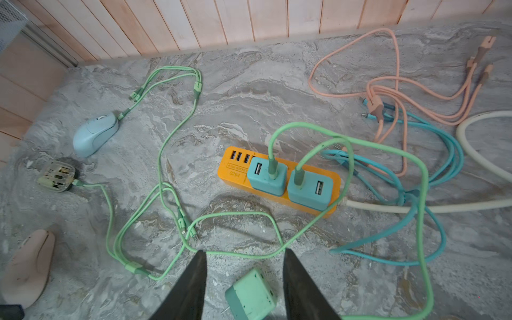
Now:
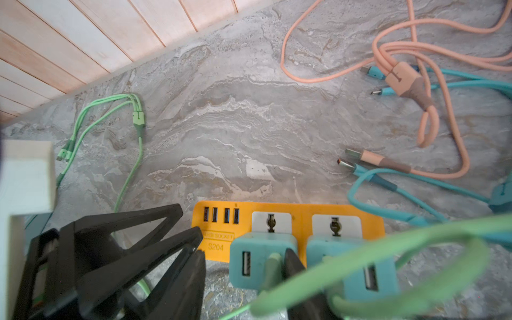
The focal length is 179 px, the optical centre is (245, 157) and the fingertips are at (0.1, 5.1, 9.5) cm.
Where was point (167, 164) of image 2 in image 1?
[210, 122]
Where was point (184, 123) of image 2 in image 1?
[229, 99]
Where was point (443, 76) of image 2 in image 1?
[407, 116]
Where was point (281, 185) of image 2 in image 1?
[285, 155]
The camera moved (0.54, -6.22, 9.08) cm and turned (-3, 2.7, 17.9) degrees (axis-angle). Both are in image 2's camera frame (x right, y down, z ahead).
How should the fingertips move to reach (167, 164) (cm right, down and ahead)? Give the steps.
Match in image 1: (210, 122)
Lens distortion: small, but non-square pixels can throw off triangulation
Depth: about 24.8 cm
Right of the camera: about -10.9 cm
Down from the camera: about 0.8 cm
From the fingertips = (right, down, depth) - fingertips = (-10.9, 0.8, 24.8) - (0.1, 5.1, 9.5) = (-11.0, -4.3, 15.3) cm
Between the fingers? no
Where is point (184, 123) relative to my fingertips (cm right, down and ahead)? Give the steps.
Match in image 1: (229, 99)
Lens distortion: small, but non-square pixels can throw off triangulation
Depth: about 25.7 cm
Right of the camera: about -8.8 cm
Down from the camera: about -4.6 cm
From the fingertips = (right, down, depth) - fingertips = (-8.8, -4.6, 25.7) - (0.1, 5.1, 9.5) = (-8.9, -9.7, 16.2) cm
Between the fingers? no
